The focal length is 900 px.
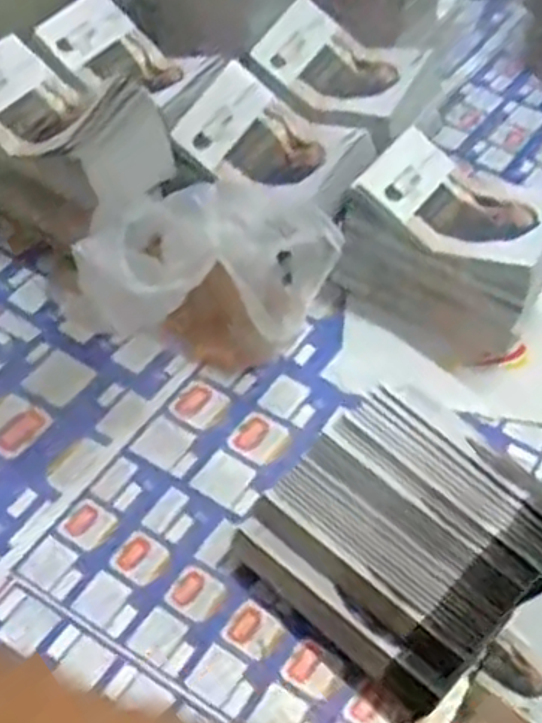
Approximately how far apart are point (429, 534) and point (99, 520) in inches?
9.64

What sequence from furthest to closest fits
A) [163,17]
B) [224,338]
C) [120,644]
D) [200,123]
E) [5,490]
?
1. [163,17]
2. [200,123]
3. [224,338]
4. [5,490]
5. [120,644]

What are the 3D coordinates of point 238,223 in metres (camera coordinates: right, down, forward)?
(-0.026, -0.110, 0.718)

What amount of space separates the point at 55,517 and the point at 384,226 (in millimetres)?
374

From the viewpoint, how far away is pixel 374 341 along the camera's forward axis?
0.817 metres

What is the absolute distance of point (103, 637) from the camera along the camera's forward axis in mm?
613

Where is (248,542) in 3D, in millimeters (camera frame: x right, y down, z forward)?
(-16, 132, 648)

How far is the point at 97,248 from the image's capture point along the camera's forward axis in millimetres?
618

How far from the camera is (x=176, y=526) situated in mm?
674

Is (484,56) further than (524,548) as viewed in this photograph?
Yes

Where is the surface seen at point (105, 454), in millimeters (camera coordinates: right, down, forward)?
(-133, 75, 714)

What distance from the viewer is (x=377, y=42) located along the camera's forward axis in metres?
1.020

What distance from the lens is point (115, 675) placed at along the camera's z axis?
59.9cm

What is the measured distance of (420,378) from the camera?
2.622 feet

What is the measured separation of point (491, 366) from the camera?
2.705 feet

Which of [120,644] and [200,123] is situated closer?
[120,644]

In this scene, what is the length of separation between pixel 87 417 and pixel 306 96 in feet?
1.440

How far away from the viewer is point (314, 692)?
602 millimetres

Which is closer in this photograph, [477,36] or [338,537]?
[338,537]

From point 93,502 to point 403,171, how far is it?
1.340 feet

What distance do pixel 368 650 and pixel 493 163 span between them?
64.3 cm

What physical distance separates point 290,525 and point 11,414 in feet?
0.830

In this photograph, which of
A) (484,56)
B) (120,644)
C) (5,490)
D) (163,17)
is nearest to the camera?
(120,644)
